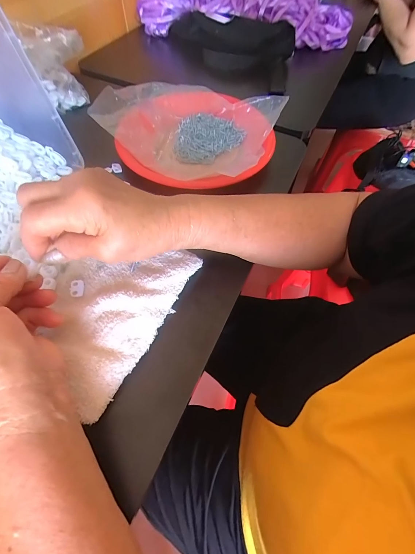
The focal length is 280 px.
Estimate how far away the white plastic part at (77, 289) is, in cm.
27.9
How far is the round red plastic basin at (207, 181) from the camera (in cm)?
41.0
